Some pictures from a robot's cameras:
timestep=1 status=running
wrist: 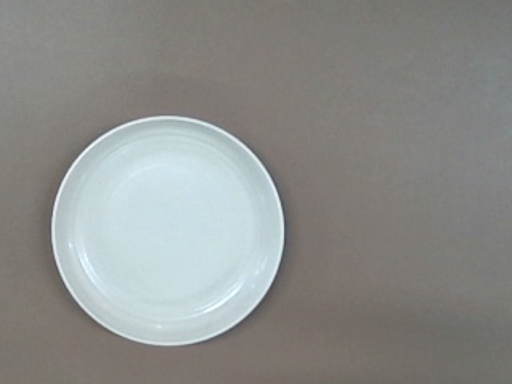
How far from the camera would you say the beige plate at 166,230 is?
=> About 21.6 inches.
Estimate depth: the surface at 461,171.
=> About 22.5 inches.
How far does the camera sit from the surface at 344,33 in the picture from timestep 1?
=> About 21.8 inches.
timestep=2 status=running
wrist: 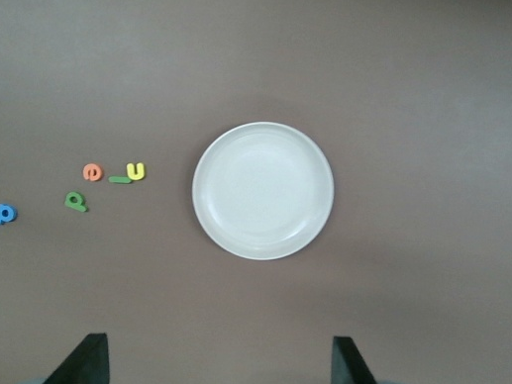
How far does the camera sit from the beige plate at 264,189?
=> About 22.3 inches.
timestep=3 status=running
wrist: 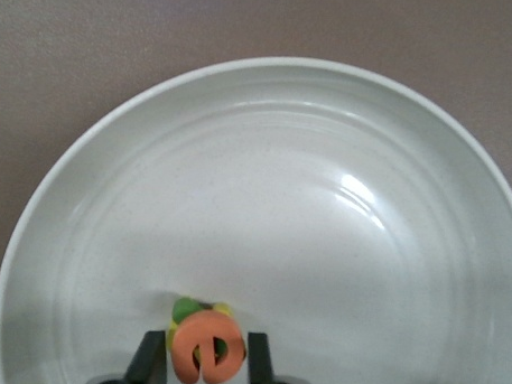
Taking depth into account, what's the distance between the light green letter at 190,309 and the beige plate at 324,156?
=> About 3.1 inches.
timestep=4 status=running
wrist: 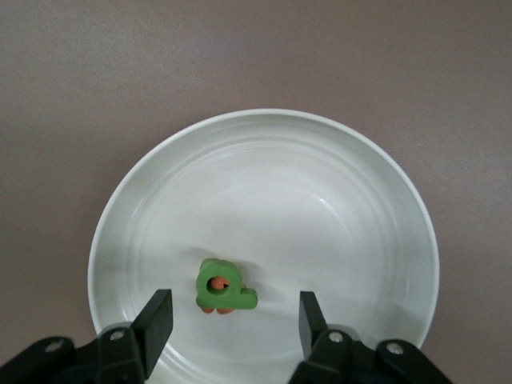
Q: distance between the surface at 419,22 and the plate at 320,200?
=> About 4.8 inches.
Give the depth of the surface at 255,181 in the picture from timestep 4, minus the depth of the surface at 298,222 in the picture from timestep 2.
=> -15.1 inches.
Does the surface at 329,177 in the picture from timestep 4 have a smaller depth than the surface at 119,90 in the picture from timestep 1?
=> Yes.
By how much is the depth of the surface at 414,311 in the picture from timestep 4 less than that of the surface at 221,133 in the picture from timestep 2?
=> 14.6 inches.
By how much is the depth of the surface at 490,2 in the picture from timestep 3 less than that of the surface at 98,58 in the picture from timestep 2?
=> 14.1 inches.
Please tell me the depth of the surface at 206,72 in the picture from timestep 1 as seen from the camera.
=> About 21.4 inches.
